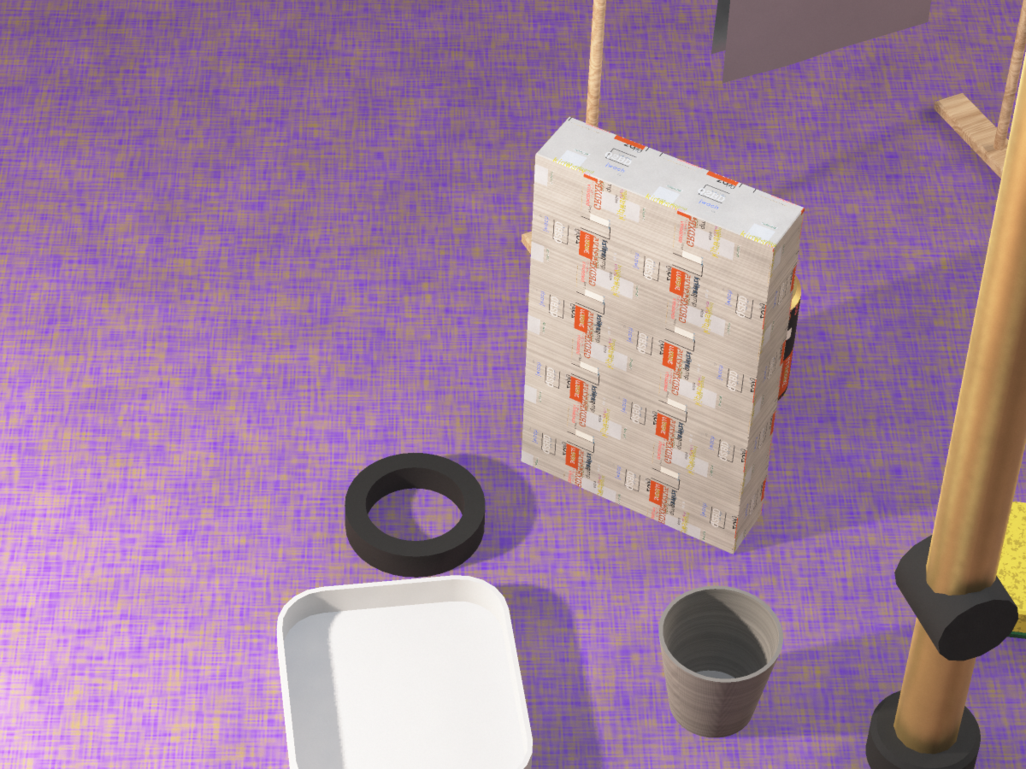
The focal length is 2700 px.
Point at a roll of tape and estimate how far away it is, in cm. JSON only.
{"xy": [422, 551], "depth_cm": 203.5}
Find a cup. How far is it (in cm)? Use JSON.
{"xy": [717, 650], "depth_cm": 197.6}
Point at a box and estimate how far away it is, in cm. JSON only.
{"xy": [656, 331], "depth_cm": 196.0}
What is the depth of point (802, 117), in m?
2.449
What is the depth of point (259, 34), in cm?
251.0
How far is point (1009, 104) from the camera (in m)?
2.368
